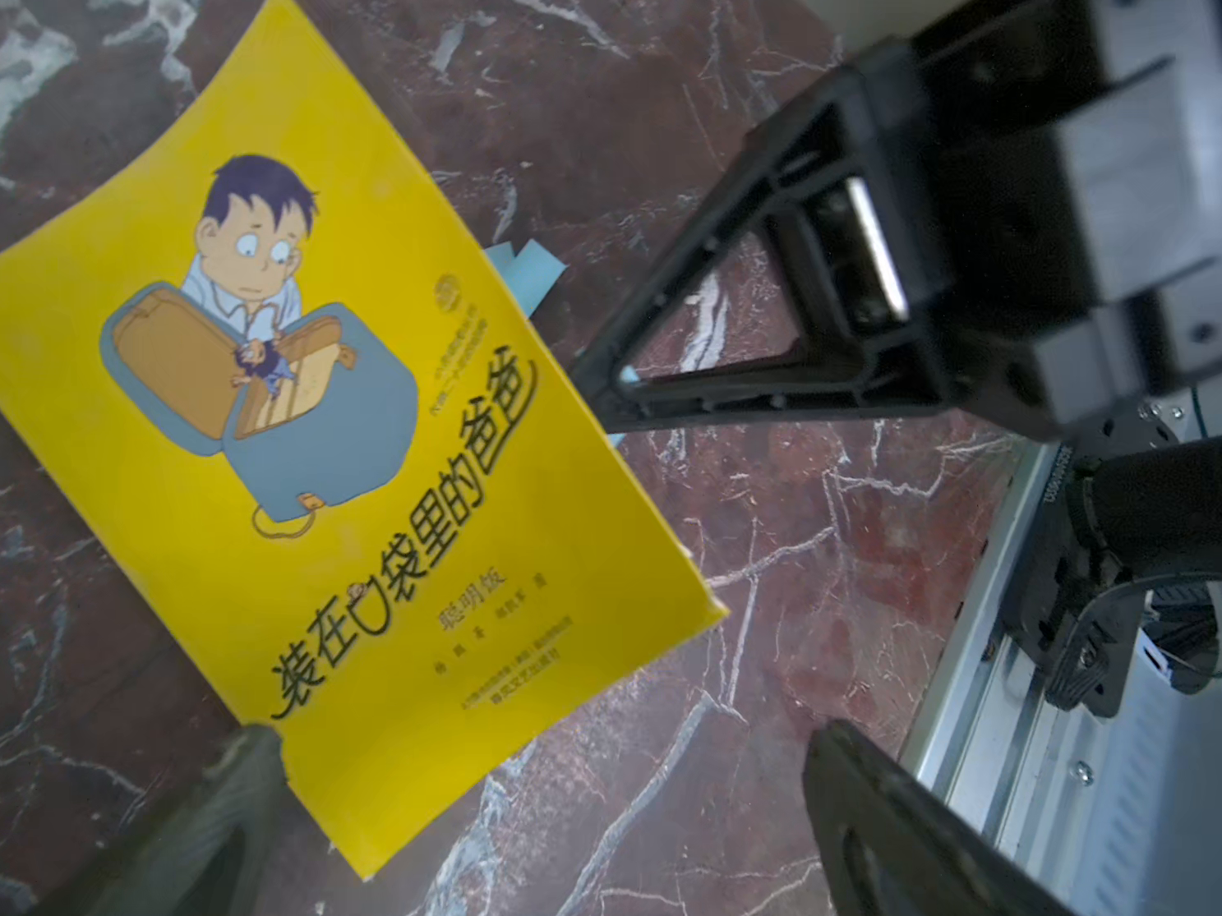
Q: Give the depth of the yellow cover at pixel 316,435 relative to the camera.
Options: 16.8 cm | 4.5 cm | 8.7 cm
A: 16.8 cm
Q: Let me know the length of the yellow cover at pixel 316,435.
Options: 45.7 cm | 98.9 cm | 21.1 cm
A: 21.1 cm
